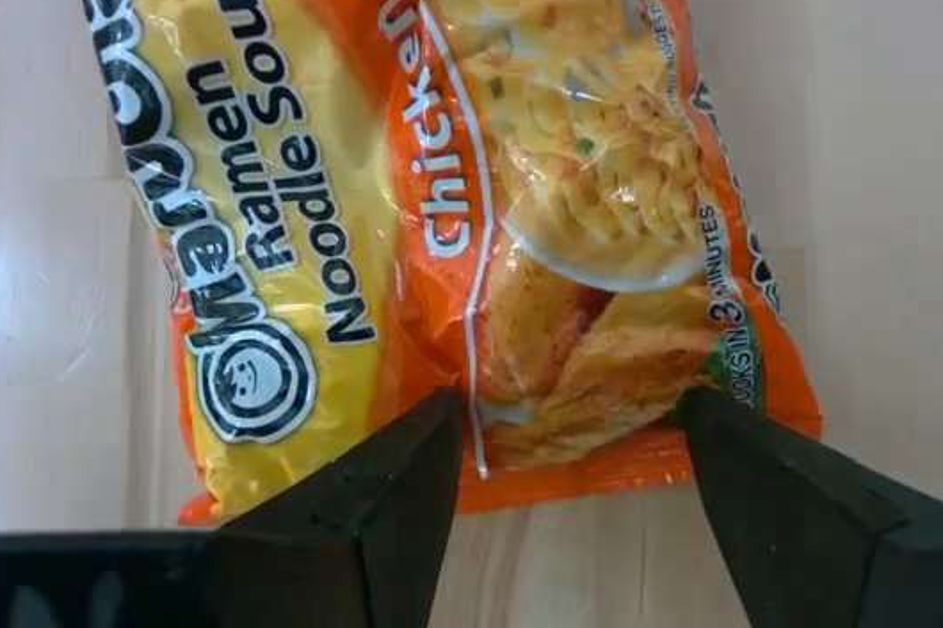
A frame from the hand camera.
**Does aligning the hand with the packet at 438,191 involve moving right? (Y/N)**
N

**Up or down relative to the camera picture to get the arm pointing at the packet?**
up

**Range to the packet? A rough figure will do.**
0.10 m

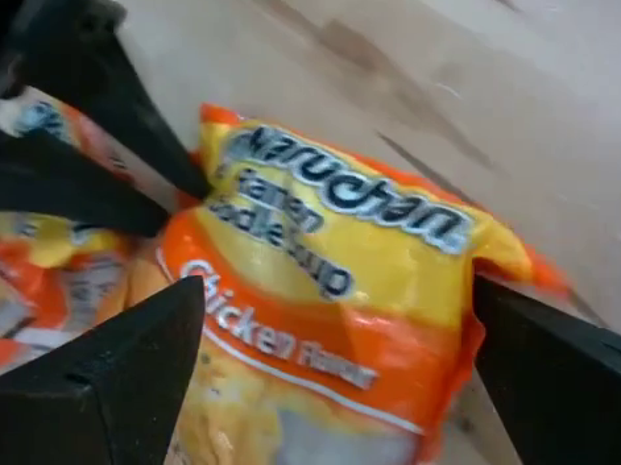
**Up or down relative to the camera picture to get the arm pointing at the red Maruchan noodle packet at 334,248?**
up

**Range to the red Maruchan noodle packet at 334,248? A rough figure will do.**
0.11 m

